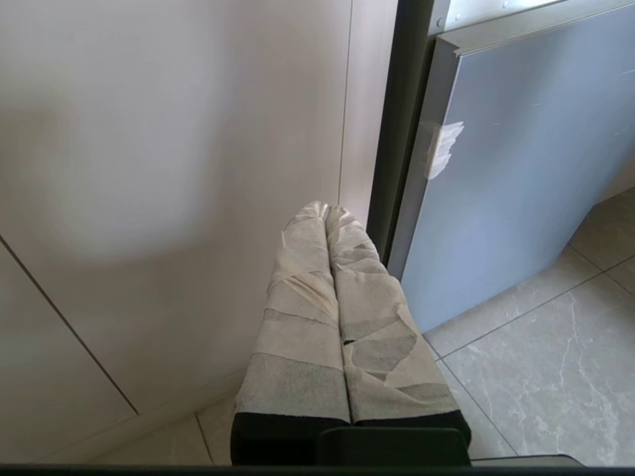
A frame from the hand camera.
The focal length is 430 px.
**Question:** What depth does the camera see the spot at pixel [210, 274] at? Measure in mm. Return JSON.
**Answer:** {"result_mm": 632}

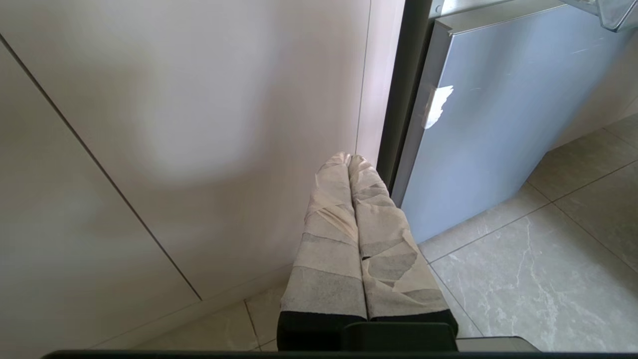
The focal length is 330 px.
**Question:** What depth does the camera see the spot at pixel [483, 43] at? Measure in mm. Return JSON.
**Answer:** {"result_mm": 523}

